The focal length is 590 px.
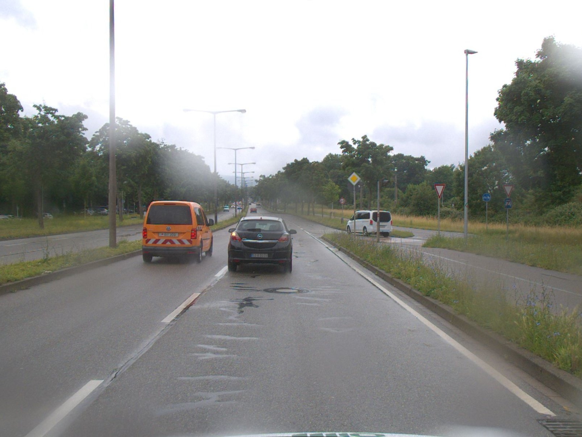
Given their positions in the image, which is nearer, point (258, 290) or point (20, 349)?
point (20, 349)

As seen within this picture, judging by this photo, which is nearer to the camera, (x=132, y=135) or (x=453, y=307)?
(x=453, y=307)

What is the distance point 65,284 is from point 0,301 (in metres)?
2.46

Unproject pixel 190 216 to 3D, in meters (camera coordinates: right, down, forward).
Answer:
(-2.84, -0.06, 16.70)

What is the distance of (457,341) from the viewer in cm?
728

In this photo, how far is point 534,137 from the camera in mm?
32520

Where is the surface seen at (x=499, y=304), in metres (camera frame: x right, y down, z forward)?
(2.67, 1.05, 7.44)

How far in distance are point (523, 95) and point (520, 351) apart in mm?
26618

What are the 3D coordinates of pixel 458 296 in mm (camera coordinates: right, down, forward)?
(2669, 1192, 9300)

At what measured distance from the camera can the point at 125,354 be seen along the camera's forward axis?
6328 millimetres

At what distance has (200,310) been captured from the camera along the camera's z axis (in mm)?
9327

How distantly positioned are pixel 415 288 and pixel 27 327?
7.03 meters

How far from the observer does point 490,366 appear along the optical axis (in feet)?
19.9

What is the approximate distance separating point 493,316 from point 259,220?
810 centimetres

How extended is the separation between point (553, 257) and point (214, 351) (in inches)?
469

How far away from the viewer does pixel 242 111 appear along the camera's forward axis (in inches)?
2097

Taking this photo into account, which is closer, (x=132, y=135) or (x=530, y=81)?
(x=530, y=81)

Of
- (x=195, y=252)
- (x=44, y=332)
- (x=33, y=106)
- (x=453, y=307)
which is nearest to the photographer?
(x=44, y=332)

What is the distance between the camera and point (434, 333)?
7791 millimetres

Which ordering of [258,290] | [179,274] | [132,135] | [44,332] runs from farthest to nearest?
[132,135] → [179,274] → [258,290] → [44,332]

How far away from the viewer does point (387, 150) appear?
5188cm

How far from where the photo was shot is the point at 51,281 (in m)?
12.8

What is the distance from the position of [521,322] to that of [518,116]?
1029 inches
